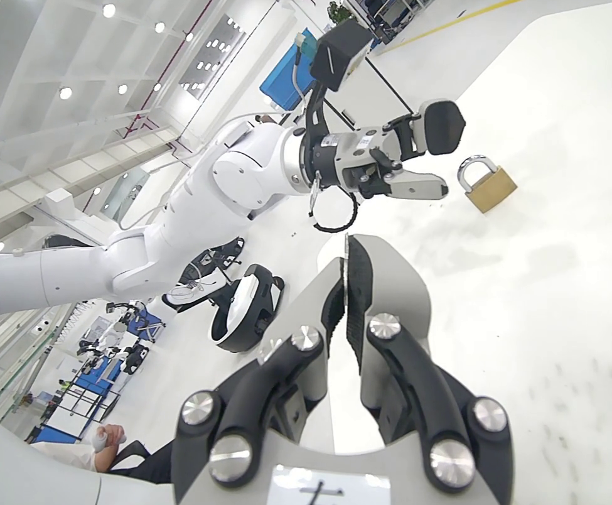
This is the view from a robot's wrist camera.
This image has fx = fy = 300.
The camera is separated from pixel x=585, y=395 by 0.16 m.
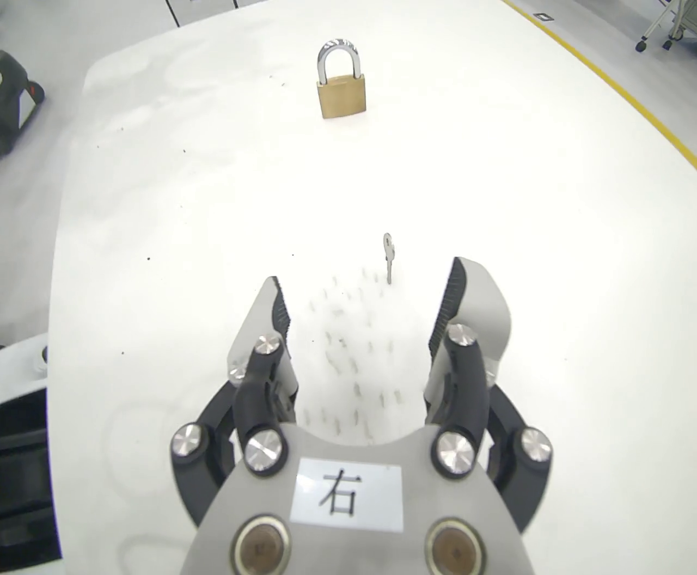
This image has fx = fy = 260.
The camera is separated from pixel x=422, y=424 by 0.15 m.
